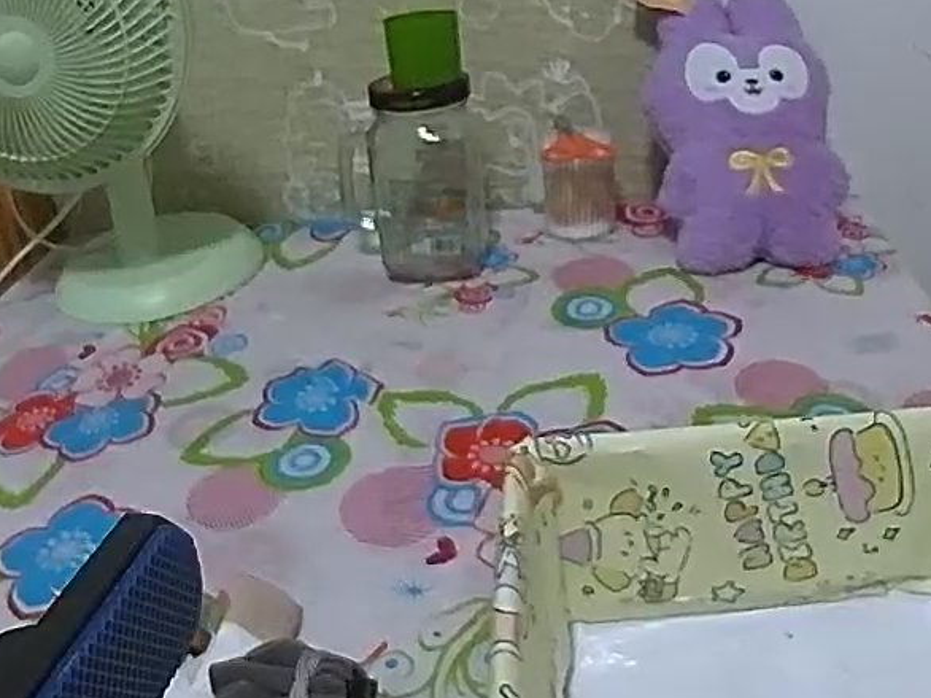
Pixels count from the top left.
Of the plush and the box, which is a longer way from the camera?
the plush

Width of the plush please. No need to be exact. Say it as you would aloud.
twelve centimetres

